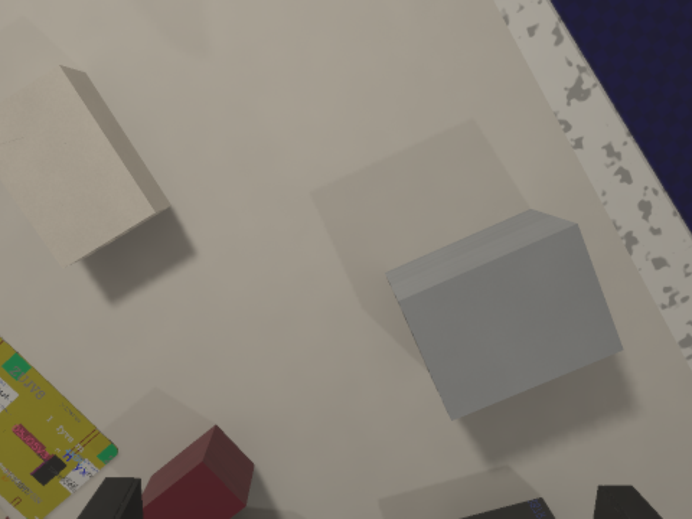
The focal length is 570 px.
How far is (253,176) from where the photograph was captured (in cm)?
22.2

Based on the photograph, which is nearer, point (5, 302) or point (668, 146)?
point (5, 302)

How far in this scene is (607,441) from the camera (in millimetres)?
251

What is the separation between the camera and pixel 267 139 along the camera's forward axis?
219mm

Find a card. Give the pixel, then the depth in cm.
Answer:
(2, 417), 23.7 cm

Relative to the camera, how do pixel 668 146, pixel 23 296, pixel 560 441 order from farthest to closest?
pixel 668 146 → pixel 560 441 → pixel 23 296

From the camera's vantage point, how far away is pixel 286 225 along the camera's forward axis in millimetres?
226

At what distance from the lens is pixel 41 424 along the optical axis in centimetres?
23.8

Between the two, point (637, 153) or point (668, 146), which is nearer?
point (637, 153)

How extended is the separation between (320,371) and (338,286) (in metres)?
0.038

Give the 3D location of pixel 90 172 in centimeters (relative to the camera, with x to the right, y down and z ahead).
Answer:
(-9.0, -3.1, 19.7)

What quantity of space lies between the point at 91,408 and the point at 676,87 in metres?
1.030

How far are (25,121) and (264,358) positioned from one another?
0.125 metres

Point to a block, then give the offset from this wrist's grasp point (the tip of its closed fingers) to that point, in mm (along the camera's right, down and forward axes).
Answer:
(505,310), offset (49, -33, 82)

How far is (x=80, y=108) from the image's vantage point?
193 mm

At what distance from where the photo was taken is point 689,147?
3.210ft

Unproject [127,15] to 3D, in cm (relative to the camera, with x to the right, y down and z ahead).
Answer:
(-8.1, -9.0, 20.8)

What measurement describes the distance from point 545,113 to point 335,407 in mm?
146

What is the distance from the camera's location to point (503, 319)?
19.3 cm
